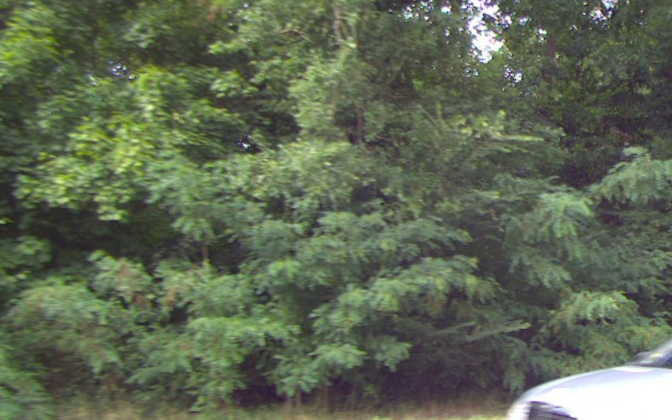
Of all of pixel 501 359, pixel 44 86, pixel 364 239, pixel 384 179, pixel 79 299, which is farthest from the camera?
pixel 44 86

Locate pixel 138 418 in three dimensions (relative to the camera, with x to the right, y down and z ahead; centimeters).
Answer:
(-278, 290, 1235)

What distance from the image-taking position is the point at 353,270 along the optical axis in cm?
1270

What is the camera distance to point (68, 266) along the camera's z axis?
566 inches

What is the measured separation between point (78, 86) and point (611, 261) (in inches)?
384

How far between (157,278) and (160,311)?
1158 millimetres

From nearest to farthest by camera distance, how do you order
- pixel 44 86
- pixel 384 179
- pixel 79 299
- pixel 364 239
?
pixel 79 299 → pixel 364 239 → pixel 384 179 → pixel 44 86

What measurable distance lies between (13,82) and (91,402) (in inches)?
201

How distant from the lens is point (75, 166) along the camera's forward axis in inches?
531

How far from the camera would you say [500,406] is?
13918 mm

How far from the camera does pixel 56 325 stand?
13427 millimetres

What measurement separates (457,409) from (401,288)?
261cm

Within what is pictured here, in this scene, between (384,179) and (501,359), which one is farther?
(501,359)

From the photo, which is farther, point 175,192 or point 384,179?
point 384,179

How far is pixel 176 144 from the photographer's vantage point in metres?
14.1

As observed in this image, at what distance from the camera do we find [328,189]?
13.0 m

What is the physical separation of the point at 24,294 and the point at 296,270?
4142mm

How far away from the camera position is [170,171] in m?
13.8

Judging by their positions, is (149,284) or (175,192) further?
(149,284)

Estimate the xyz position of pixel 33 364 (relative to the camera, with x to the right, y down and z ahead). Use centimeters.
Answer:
(-431, 219, 1286)

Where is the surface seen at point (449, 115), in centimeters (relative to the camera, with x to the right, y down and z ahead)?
(175, -138, 1268)

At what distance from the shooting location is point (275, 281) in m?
12.6

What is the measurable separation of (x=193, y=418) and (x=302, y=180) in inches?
153
